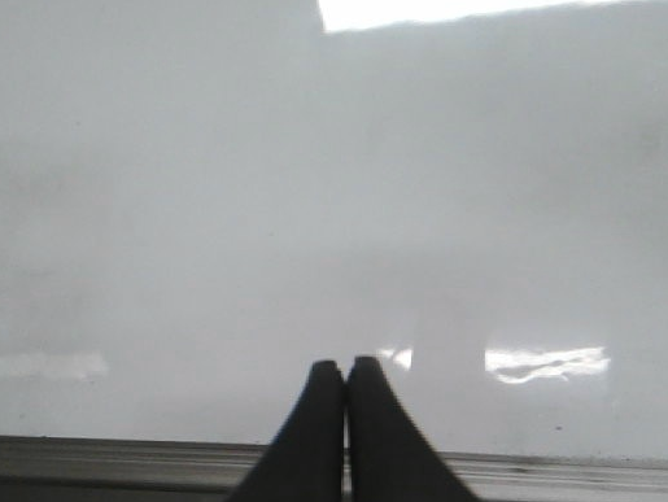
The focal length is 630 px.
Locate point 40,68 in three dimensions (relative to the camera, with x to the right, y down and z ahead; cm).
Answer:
(-14.4, -9.0, 31.5)

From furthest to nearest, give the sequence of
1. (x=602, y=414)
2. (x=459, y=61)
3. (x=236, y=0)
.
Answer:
(x=236, y=0) → (x=459, y=61) → (x=602, y=414)

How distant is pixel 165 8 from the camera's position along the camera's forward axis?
1.000ft

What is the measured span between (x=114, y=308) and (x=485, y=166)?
18.0 cm

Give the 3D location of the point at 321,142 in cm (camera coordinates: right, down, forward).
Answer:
(-0.6, -4.9, 28.6)

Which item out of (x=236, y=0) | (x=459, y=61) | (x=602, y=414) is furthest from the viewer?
(x=236, y=0)

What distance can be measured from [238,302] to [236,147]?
0.235 feet

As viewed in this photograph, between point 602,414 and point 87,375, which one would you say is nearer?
point 602,414

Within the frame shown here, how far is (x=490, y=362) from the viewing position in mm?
264

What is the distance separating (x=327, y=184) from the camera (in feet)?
0.931

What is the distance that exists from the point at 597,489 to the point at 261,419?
5.45 inches

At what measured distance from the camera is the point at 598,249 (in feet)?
0.856

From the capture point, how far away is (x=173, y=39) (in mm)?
303

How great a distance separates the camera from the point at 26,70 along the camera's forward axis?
1.037 feet

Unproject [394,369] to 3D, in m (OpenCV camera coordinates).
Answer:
(0.026, 0.050, 0.271)

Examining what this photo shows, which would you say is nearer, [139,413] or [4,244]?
[139,413]

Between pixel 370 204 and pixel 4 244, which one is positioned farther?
pixel 4 244

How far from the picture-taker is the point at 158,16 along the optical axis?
0.305 metres

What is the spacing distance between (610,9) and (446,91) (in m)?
0.076

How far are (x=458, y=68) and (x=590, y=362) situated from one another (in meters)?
0.136

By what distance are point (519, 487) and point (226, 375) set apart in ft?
0.428

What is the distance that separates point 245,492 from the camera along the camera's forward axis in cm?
7.4

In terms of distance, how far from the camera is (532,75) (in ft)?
0.891
